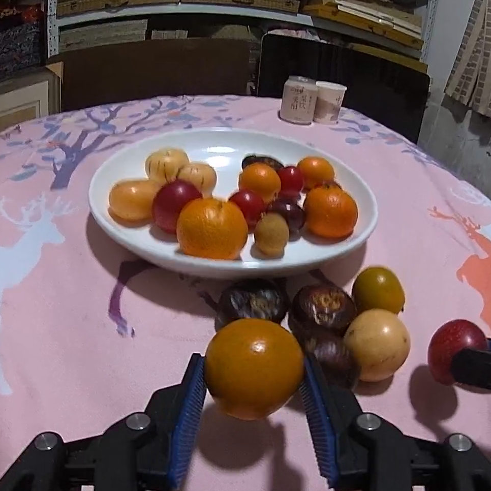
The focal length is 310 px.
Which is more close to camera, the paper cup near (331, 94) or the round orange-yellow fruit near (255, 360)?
round orange-yellow fruit
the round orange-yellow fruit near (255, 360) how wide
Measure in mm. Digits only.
36
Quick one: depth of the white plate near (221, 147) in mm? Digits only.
349
